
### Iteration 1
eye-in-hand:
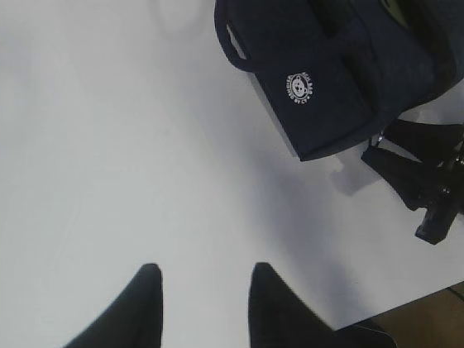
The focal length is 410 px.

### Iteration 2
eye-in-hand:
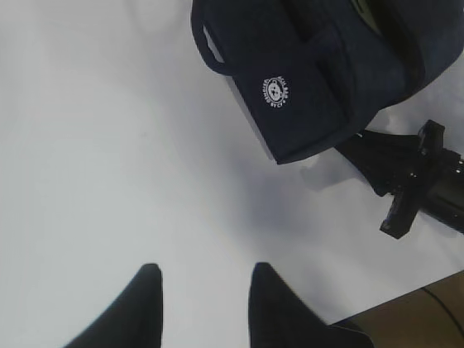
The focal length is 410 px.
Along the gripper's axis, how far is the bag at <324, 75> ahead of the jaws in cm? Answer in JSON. {"value_cm": 26.7}
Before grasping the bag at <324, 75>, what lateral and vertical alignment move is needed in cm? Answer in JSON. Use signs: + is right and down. {"right_cm": 10.4, "down_cm": -3.7}
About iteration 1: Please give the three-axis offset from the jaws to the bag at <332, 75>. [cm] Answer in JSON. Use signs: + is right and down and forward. {"right_cm": 11.6, "down_cm": -3.5, "forward_cm": 28.3}
